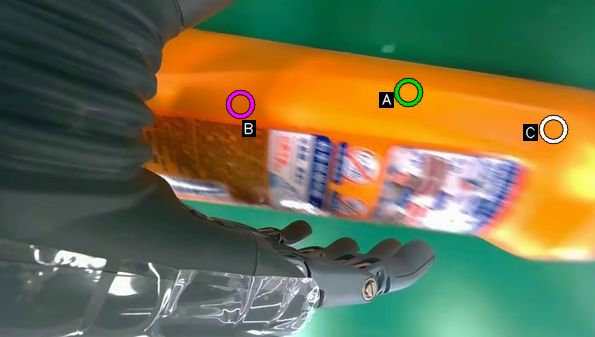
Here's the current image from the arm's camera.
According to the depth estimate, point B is 13.8 cm from the camera.
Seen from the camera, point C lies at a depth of 13.4 cm.
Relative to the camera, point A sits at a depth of 13.5 cm.
